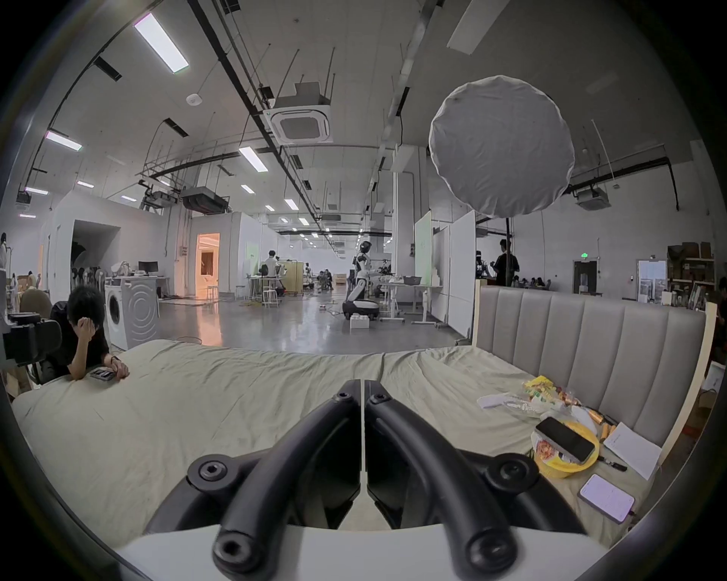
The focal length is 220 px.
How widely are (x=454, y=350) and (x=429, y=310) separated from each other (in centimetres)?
360.3

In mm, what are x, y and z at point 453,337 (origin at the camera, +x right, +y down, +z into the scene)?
(1336, 698, 2984)

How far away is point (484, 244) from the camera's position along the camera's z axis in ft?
27.303

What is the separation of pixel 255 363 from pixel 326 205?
792.1 cm

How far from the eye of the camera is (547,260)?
19.214ft

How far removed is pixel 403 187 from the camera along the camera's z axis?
597.5 cm

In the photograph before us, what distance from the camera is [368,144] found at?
5.548 m

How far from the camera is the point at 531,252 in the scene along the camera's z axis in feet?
21.984

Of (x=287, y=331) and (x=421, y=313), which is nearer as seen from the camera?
(x=287, y=331)

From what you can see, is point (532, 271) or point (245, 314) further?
point (532, 271)

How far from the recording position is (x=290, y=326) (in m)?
3.643

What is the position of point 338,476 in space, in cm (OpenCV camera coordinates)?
(-1.0, 7.5, 6.5)

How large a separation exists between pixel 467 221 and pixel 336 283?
537.8 cm

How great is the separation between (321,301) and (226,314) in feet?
8.827

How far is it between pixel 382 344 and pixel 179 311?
5009mm

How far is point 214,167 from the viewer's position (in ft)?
17.233

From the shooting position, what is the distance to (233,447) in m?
0.346

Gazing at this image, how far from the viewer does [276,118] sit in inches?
94.54

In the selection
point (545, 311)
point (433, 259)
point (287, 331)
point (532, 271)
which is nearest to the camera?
point (545, 311)

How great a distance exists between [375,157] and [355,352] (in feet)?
20.275

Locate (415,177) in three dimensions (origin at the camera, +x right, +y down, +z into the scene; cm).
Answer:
(161.9, -350.4, 597.0)

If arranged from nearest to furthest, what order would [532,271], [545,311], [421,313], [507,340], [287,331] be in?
[545,311] < [507,340] < [287,331] < [421,313] < [532,271]

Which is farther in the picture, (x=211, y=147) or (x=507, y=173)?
(x=211, y=147)
